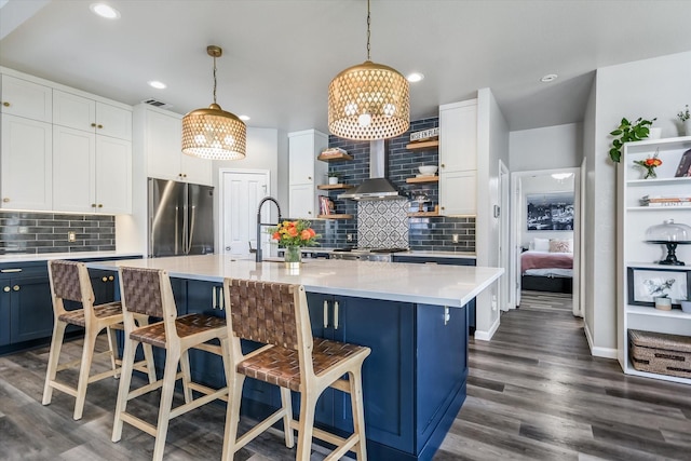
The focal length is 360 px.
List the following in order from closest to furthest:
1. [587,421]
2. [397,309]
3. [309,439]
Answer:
[309,439] < [397,309] < [587,421]

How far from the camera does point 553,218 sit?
8.41 m

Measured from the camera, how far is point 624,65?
3172 millimetres

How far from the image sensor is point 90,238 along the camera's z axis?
4332 mm

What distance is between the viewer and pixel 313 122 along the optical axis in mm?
5000

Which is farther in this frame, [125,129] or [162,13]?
[125,129]

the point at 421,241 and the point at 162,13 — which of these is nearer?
the point at 162,13

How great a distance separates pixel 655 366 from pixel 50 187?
5674 millimetres

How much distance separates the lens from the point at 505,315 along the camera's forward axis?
16.2 feet

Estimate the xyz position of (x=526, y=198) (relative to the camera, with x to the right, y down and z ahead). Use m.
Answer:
(4.32, -0.77, 8.66)

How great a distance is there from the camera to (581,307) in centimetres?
480

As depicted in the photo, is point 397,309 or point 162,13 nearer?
point 397,309

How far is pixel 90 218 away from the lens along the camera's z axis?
14.2ft

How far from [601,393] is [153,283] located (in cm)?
300

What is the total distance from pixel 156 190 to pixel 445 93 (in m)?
3.51

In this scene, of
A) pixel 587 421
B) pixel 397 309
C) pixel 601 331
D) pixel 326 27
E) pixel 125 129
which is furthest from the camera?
pixel 125 129

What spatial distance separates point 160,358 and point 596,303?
374 cm

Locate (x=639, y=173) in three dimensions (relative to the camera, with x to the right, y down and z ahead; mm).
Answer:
(2504, -487, 3086)

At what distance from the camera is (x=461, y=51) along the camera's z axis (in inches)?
118

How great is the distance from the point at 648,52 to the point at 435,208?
7.94 feet

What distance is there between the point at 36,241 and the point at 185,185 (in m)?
1.63

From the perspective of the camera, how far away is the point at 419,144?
14.9 ft

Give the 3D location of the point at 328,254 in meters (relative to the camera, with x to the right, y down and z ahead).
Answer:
(-0.22, 0.32, 4.87)
